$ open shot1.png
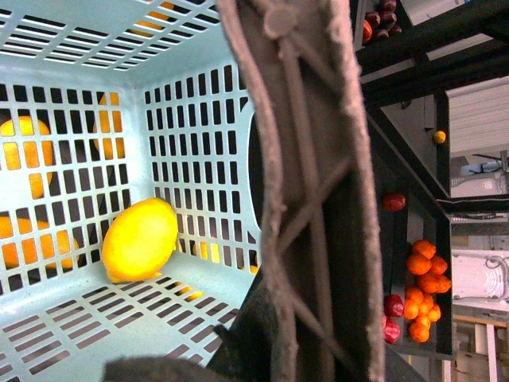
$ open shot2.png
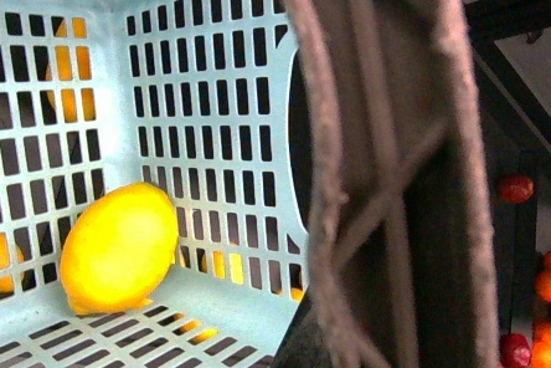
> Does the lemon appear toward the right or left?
Left
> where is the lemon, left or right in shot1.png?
Left
